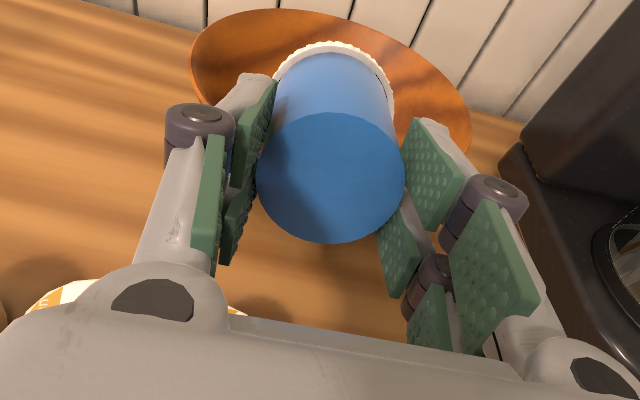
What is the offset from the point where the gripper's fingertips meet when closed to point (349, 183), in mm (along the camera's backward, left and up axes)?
(6, -7, -2)

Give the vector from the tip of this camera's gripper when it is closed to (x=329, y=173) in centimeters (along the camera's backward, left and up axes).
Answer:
(0.8, 0.0, 0.1)

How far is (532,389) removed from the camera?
1.58 inches

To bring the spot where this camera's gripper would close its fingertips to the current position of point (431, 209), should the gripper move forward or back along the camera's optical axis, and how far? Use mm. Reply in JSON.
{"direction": "back", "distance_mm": 26}

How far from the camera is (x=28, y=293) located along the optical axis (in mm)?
198

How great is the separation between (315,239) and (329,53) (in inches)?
3.74

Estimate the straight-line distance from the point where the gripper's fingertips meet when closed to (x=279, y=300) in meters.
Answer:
0.130

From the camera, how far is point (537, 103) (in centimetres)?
46.5

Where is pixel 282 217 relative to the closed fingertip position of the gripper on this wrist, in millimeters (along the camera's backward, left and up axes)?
(-2, 18, -14)

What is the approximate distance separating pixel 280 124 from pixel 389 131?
0.037 m

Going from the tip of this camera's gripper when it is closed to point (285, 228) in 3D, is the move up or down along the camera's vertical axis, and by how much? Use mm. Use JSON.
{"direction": "down", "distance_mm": 19}

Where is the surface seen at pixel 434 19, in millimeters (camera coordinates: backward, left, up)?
(-398, -129, 203)

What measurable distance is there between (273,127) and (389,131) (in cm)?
4.0

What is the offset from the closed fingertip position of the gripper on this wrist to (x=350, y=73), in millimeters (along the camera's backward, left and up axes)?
(-20, -9, 45)

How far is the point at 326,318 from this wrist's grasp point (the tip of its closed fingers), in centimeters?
13.3

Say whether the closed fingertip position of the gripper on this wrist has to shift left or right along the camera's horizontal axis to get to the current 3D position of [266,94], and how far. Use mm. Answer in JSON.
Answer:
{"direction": "left", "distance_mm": 20}

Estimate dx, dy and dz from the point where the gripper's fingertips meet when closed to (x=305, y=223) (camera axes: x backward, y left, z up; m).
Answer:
(-0.003, 0.009, -0.017)

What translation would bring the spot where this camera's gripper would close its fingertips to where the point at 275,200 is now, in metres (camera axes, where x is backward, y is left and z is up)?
(0.002, 0.020, -0.008)

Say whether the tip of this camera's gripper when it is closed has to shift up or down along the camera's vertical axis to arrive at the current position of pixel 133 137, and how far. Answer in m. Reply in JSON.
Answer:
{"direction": "up", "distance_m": 0.043}

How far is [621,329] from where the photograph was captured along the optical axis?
240mm
